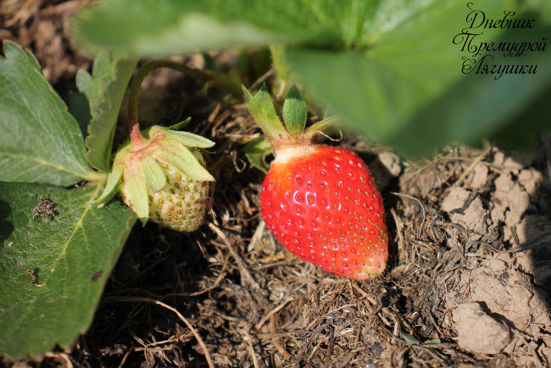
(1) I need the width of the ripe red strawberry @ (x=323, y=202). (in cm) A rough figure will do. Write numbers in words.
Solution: three centimetres
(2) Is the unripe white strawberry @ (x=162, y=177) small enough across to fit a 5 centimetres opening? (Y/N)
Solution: Y
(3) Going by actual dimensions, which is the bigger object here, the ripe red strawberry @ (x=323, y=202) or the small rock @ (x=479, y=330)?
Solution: the ripe red strawberry
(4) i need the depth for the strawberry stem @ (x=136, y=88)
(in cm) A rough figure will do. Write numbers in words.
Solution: twelve centimetres
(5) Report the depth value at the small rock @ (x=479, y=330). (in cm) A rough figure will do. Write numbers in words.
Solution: eleven centimetres
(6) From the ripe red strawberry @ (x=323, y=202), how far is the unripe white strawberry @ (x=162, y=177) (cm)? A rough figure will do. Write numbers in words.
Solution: four centimetres
